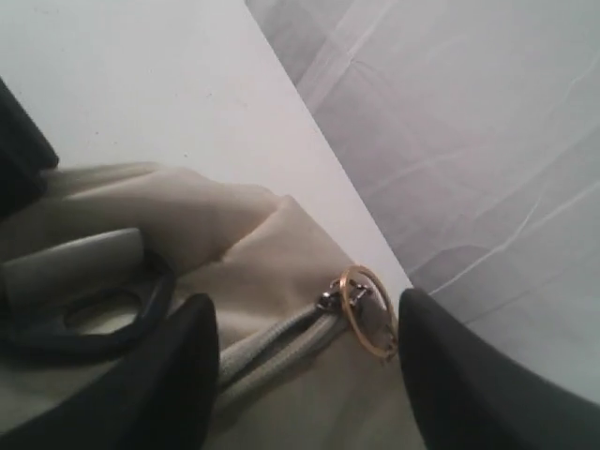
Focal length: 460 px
Order the spot at pixel column 442, row 234 and the spot at pixel column 133, row 124 by distance to the camera: which is closest? spot at pixel column 133, row 124
Order the spot at pixel column 484, row 163 and the spot at pixel column 196, row 370 by distance to the camera: which is closest? spot at pixel column 196, row 370
How far is the spot at pixel column 337, row 184 from me, looking through this camera in millimeters? 558
depth of the spot at pixel column 559, row 366
[millimeters] 492
